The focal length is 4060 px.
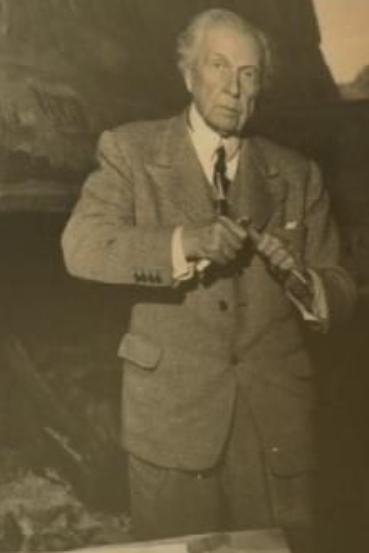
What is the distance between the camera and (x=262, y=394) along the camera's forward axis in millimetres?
4170

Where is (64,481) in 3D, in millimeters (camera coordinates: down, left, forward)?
(201, 117, 3968)

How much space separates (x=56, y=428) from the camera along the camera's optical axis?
3984 millimetres

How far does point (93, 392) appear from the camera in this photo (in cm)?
405

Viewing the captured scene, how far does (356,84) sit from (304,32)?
0.09 metres

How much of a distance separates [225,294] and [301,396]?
132 millimetres

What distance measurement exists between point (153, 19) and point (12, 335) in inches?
18.8

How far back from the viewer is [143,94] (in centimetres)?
430

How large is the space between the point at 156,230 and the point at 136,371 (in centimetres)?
17

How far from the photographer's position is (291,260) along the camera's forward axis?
4.27m

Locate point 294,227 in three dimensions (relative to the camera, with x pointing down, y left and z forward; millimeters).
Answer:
(-52, -116, 4297)

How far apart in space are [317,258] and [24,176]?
365 mm

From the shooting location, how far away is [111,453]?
403 cm

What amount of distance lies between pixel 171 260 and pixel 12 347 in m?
0.27

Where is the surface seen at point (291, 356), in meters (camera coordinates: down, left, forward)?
(0.08, -0.11, 4.21)

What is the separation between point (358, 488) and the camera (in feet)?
13.6

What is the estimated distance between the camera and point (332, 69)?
4.43 meters

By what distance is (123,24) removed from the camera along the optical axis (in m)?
4.29
